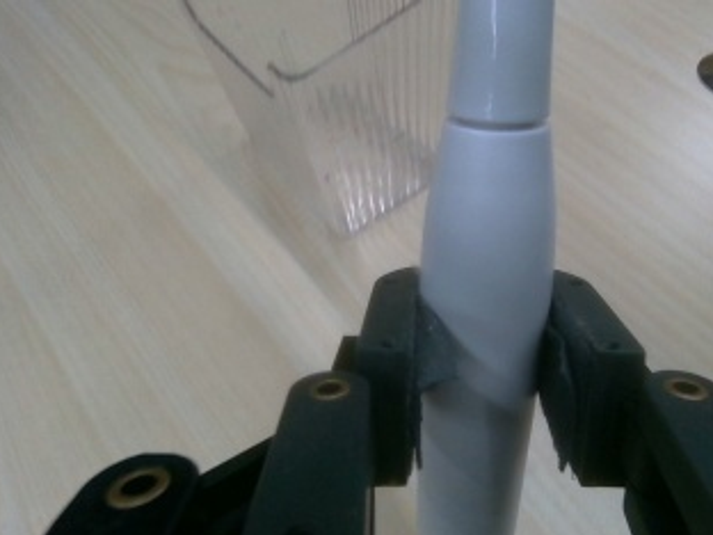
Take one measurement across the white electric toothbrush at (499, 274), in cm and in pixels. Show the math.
Real size: about 2.3 cm
Endpoints: (421, 273), (551, 275)
Size in pixels = sqrt((551 - 421)^2 + (275 - 273)^2) = 130 px
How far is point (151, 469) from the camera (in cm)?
6.0
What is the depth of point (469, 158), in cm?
7.8
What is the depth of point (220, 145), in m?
0.294
